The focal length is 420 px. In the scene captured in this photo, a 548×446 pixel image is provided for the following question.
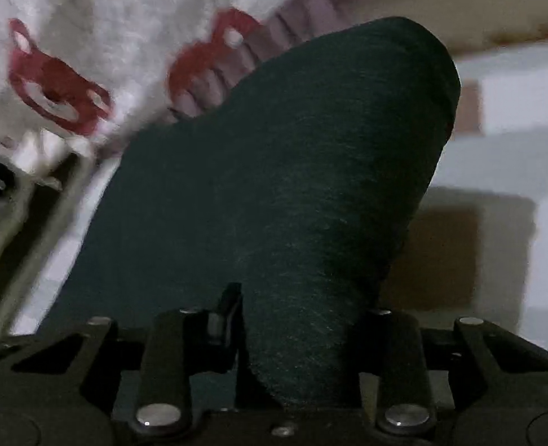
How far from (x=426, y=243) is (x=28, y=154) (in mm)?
582

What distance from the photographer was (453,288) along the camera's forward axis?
215 millimetres

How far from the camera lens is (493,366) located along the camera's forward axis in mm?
70

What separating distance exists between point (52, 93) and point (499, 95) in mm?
618

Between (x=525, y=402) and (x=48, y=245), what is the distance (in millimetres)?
627

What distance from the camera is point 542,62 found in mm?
263

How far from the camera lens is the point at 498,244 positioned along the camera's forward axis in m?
0.212

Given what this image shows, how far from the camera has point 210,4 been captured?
0.371 metres

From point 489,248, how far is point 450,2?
0.207m

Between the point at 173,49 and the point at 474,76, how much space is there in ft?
1.014

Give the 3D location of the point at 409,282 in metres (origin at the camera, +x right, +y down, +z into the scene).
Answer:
(0.075, 0.034, 0.233)

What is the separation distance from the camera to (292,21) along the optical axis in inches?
14.08

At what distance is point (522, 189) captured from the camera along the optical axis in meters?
0.221

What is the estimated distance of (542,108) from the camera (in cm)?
24.2

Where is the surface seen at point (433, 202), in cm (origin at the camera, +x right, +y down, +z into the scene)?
(9.9, -1.2, 25.5)

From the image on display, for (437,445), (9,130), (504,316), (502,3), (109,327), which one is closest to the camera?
(437,445)

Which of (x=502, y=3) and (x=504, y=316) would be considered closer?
(x=504, y=316)

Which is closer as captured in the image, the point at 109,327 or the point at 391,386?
the point at 391,386

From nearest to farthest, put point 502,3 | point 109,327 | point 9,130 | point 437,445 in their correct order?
point 437,445, point 109,327, point 502,3, point 9,130

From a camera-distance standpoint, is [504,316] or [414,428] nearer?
[414,428]

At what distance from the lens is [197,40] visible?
1.357 feet

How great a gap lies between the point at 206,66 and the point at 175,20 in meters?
0.064

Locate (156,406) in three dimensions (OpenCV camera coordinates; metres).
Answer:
(-0.018, 0.029, 0.061)
